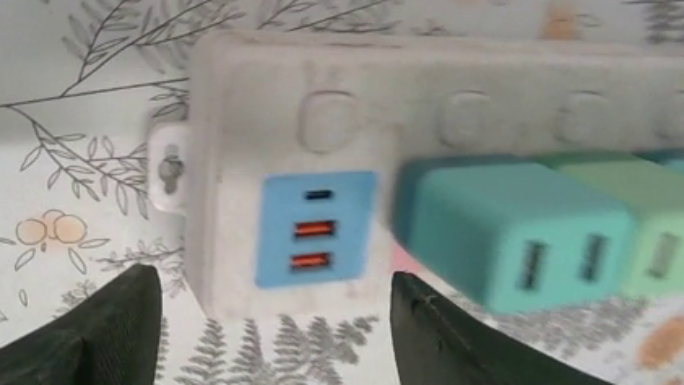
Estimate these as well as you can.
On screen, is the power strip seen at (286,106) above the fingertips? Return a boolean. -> true
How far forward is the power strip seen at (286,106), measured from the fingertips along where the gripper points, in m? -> approximately 0.039m
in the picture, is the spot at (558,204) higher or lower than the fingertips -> higher
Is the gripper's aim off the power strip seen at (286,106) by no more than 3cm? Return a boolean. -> true
